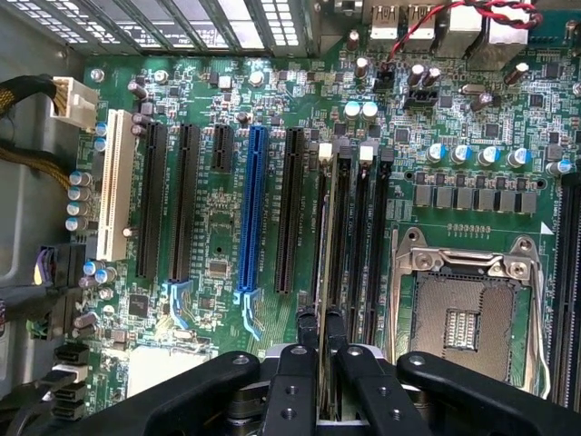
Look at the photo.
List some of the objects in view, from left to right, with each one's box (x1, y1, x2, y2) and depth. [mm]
- black cable connector: [5, 370, 77, 436]; 200 mm
- white power connector: [50, 76, 99, 131]; 200 mm
- green motherboard: [84, 44, 581, 413]; 187 mm

